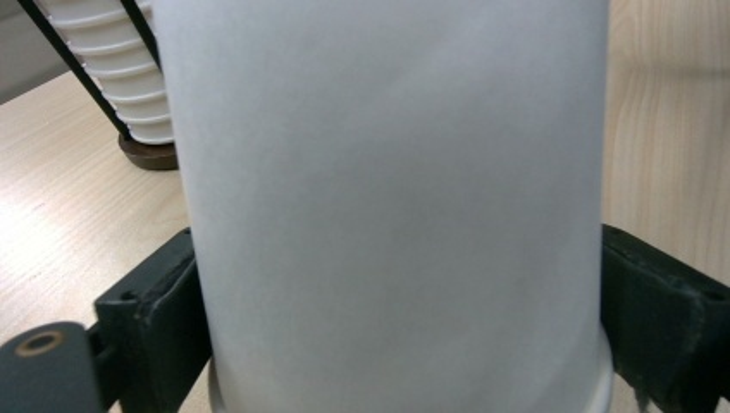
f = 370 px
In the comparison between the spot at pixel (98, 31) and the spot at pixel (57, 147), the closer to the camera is the spot at pixel (98, 31).
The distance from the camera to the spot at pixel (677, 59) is 23.9 centimetres.
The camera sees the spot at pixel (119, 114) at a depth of 23.9 centimetres.
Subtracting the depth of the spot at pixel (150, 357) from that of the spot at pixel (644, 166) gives 11.5 centimetres.
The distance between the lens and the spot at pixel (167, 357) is 6.6 centimetres.
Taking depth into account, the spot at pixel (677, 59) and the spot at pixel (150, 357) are 32.1 centimetres apart.
